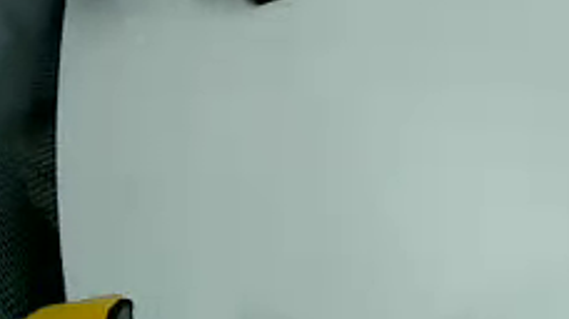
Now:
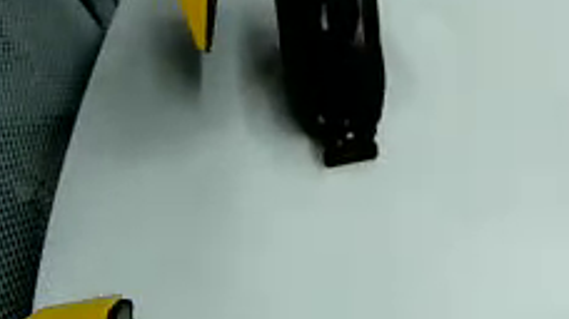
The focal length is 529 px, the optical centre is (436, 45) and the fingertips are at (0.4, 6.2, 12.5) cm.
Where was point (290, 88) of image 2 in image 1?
out of view
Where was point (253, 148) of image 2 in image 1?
[196, 22]
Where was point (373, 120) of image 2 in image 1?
out of view
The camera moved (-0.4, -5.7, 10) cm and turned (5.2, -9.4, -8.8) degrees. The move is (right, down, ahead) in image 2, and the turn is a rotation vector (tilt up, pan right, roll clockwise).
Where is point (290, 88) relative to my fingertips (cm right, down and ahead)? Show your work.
Same point in image 1: out of view, so can't triangulate
Estimated depth ≈ 24.0 cm
Right of the camera ≈ -6.8 cm
Down from the camera ≈ 2.0 cm
From the fingertips = (right, down, depth) - fingertips = (-6.8, 2.0, 24.0) - (0.4, 6.2, 12.5) = (-7.2, -4.2, 11.5) cm
Is that point where the fingertips would close? no
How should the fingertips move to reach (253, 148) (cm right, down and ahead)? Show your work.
Same point in image 1: (196, 22)
Lens distortion: too large to triangulate
Estimated depth ≈ 23.0 cm
Right of the camera ≈ -8.4 cm
Down from the camera ≈ 4.7 cm
From the fingertips = (right, down, depth) - fingertips = (-8.4, 4.7, 23.0) - (0.4, 6.2, 12.5) = (-8.8, -1.5, 10.5) cm
Is that point where the fingertips would close? no
